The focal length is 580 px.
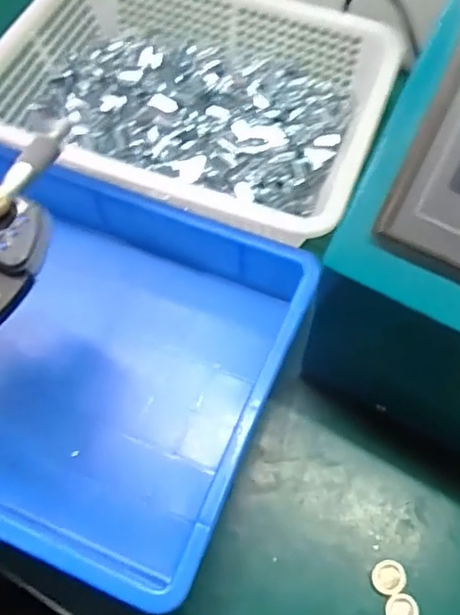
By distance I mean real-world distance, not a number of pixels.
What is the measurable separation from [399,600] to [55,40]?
52.9 centimetres

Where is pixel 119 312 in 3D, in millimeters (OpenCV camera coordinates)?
(-88, 4, 471)

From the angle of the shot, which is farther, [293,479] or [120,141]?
[120,141]

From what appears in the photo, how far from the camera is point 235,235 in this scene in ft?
1.39

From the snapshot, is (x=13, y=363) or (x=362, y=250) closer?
(x=362, y=250)

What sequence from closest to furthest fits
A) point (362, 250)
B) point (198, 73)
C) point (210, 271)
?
point (362, 250), point (210, 271), point (198, 73)

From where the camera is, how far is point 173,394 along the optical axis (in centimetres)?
43.8

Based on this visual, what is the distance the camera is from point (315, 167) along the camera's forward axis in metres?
0.50

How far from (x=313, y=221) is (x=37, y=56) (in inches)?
12.12

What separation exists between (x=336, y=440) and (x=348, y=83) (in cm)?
32.9

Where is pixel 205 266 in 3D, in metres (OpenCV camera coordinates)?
(-0.019, -0.034, 0.474)

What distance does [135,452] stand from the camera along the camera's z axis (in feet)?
1.36

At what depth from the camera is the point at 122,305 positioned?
1.552 ft

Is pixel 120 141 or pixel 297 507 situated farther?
pixel 120 141

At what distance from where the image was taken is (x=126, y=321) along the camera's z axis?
18.44 inches

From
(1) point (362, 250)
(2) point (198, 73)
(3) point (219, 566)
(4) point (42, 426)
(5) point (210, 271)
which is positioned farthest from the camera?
(2) point (198, 73)

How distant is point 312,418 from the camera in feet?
1.39

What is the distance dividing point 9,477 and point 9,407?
5.3 cm

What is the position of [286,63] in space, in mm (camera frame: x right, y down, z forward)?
(54, -231, 533)

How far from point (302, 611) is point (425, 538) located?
9.4 centimetres

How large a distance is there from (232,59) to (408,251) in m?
0.36

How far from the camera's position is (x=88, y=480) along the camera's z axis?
405mm

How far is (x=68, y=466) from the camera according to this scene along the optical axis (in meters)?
0.41
